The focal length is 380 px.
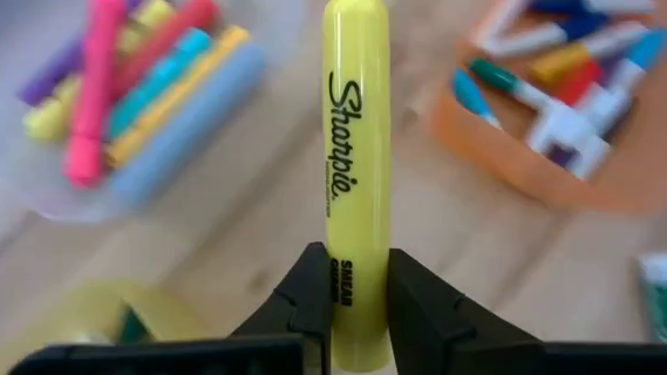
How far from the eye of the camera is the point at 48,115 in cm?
25.7

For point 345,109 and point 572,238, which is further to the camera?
point 572,238

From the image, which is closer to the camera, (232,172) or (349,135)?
(349,135)

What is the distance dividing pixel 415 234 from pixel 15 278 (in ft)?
0.949

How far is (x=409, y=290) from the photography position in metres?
0.077

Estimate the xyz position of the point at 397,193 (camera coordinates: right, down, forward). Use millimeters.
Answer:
(48, 5, 285)

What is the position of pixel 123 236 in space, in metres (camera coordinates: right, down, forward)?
(-0.154, 0.036, 0.273)

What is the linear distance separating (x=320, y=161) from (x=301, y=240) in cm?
6.3

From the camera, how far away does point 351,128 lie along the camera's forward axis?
0.111 m

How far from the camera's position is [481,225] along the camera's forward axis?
0.286 m

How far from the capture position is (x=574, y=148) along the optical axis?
26.2 centimetres

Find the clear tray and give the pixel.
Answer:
[150, 123]

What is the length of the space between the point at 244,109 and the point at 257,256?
0.114 m

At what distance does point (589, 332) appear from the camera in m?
0.269

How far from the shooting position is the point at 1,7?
289 mm

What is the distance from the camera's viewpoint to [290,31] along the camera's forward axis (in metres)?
0.310

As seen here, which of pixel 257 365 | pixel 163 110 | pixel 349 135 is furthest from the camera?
pixel 163 110

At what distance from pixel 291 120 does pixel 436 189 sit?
12.4cm
